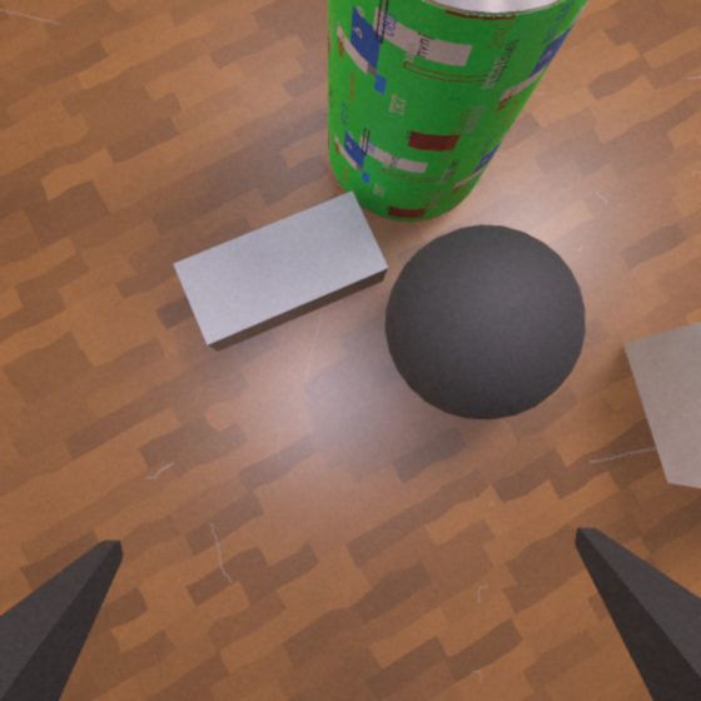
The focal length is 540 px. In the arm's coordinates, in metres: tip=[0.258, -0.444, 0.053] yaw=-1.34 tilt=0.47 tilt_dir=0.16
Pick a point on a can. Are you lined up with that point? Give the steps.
Can: pixel (431, 93)
Spot straight below the gripper: (340, 491)
Offset right in the image ≈ 0.022 m
Offset up in the image ≈ 0.109 m
Image right, in the arm's axes = (cos(yaw), sin(yaw)) = (cos(-1.34), sin(-1.34)) = (0.229, -0.973)
Image up, in the arm's axes = (-sin(yaw), cos(yaw)) = (0.973, 0.229)
Move = offset right × image right + offset up × image up = 0.022 × (0.229, -0.973) + 0.109 × (0.973, 0.229) = (0.111, 0.004) m
Goal = tip + move = (0.258, -0.444) + (0.111, 0.004) = (0.369, -0.440) m
Length of the move = √(0.111² + 0.004²) = 0.111 m
Lined up (within 0.02 m)? 0.111 ≥ 0.02, so no
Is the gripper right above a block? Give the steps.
Block: pixel (282, 272)
Spot straight below the gripper: (340, 491)
Offset right in the image ≈ -0.021 m
Offset up in the image ≈ 0.083 m
Image right, in the arm's axes = (cos(yaw), sin(yaw)) = (cos(-1.34), sin(-1.34)) = (0.229, -0.973)
Image up, in the arm's axes = (-sin(yaw), cos(yaw)) = (0.973, 0.229)
Move = offset right × image right + offset up × image up = -0.021 × (0.229, -0.973) + 0.083 × (0.973, 0.229) = (0.076, 0.039) m
Goal = tip + move = (0.258, -0.444) + (0.076, 0.039) = (0.334, -0.405) m
Length of the move = √(0.076² + 0.039²) = 0.085 m
Lined up (within 0.02 m)? 0.085 ≥ 0.02, so no
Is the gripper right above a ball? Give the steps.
Ball: pixel (485, 322)
Spot straight below the gripper: (340, 491)
Offset right in the image ≈ 0.041 m
Offset up in the image ≈ 0.054 m
Image right, in the arm's axes = (cos(yaw), sin(yaw)) = (cos(-1.34), sin(-1.34)) = (0.229, -0.973)
Image up, in the arm's axes = (-sin(yaw), cos(yaw)) = (0.973, 0.229)
Move = offset right × image right + offset up × image up = 0.041 × (0.229, -0.973) + 0.054 × (0.973, 0.229) = (0.062, -0.028) m
Goal = tip + move = (0.258, -0.444) + (0.062, -0.028) = (0.320, -0.472) m
Length of the move = √(0.062² + (-0.028)²) = 0.068 m
Lined up (within 0.02 m)? 0.068 ≥ 0.02, so no
